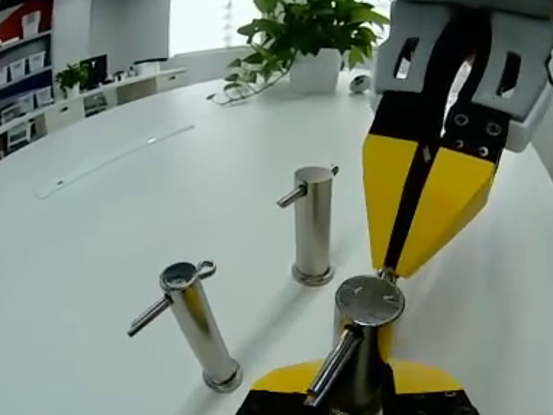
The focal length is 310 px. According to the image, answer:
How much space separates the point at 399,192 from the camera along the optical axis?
97mm

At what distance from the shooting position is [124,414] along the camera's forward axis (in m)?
0.104

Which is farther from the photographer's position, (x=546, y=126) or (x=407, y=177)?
(x=546, y=126)

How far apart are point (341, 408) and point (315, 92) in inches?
30.84

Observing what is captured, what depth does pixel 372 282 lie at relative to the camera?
0.278 ft

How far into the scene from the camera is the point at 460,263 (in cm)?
17.5

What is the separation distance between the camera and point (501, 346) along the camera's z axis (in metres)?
0.114

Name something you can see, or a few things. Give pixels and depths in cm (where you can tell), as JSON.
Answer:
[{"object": "tabletop", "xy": [55, 366]}, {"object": "cotter pin", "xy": [327, 375], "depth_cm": 6.8}]

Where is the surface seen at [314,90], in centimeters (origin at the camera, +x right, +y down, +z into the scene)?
(8.8, -30.8, 76.6)

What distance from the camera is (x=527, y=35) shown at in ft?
0.267

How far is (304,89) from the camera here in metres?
0.763

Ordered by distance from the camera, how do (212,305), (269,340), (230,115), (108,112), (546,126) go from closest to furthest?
(269,340) < (212,305) < (230,115) < (108,112) < (546,126)

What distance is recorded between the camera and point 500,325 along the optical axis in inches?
4.93

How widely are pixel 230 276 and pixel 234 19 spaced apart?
3.442 meters

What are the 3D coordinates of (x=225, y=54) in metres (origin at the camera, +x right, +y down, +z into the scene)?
(-0.634, -1.655, 3.051)

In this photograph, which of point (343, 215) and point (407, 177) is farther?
point (343, 215)

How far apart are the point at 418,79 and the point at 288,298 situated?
0.128m

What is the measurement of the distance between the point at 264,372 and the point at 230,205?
16.0 centimetres
